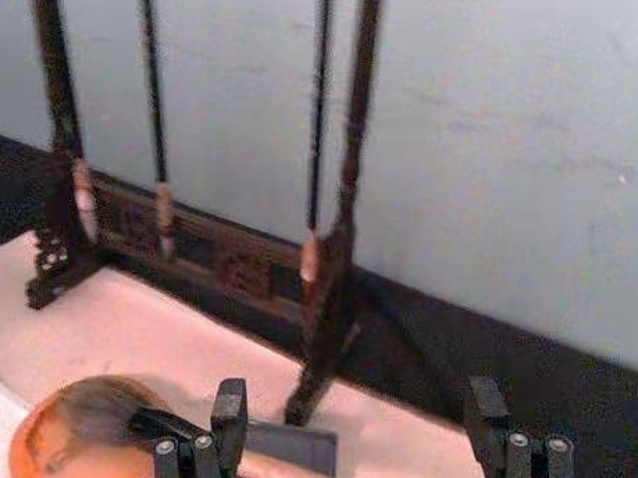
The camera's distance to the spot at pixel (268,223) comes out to 59.0 centimetres.
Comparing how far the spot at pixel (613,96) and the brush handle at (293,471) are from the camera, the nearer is the brush handle at (293,471).
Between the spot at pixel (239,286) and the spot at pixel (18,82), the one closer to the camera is the spot at pixel (239,286).
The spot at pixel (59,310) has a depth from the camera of 47.5 centimetres.
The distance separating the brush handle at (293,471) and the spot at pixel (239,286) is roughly 17.3 centimetres.
